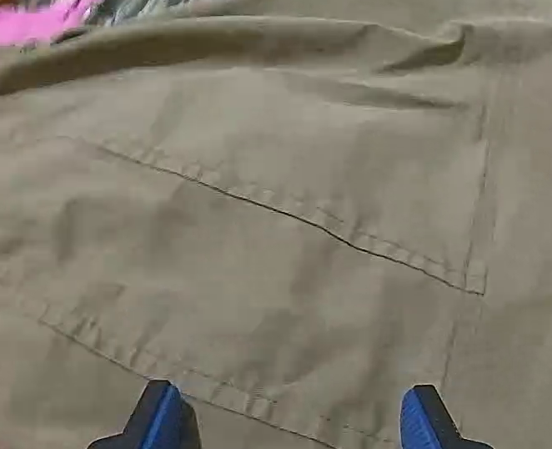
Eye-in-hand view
Prompt: I'd like the distance from the camera to the point at (12, 162). Answer in inches.
Response: 6.7 in

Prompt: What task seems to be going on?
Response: Handling or folding a garment.

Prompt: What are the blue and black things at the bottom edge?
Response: They appear to be the two fingers of the gripper.

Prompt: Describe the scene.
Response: A wrinkled khaki-brown piece of fabric with stitched seams, likely a garment, fills most of the view. Two blue and black gripper fingers show at the bottom edge. Something bright pink and some greyish material are partly visible at the top left.

Prompt: Depth of the point at (170, 414) from the viewer, in inches?
Response: 4.1 in

Prompt: Tell me the distance between the camera and the pants located at (263, 220). Answer in inches.
Response: 6.0 in

